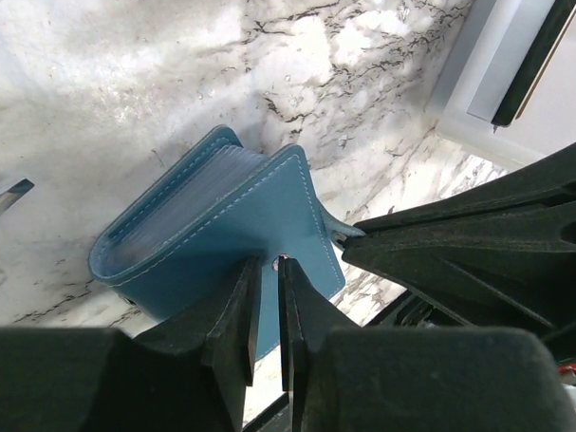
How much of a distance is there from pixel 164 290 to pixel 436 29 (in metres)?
0.203

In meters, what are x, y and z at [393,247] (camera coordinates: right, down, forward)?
(0.041, 0.012, 0.145)

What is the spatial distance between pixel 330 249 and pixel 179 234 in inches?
3.17

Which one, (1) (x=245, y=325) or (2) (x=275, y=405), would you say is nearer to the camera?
(1) (x=245, y=325)

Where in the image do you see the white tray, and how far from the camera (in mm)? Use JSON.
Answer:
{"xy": [485, 77], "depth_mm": 203}

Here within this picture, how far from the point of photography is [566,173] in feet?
0.392

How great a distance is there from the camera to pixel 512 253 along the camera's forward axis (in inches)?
5.08

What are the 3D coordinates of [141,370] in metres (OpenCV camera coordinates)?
(-0.017, 0.018, 0.042)

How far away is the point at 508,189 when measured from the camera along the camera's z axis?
129mm

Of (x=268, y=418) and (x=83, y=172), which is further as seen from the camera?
(x=268, y=418)

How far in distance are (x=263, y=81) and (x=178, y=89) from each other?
3.6cm

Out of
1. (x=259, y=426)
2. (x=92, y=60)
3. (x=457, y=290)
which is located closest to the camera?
(x=92, y=60)

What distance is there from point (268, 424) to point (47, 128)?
302mm

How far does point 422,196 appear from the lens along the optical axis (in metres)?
0.318

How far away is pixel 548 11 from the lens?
0.197 meters

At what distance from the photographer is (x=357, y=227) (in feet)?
0.513

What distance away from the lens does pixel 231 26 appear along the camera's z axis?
123 millimetres

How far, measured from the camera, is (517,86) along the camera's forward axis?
206 millimetres
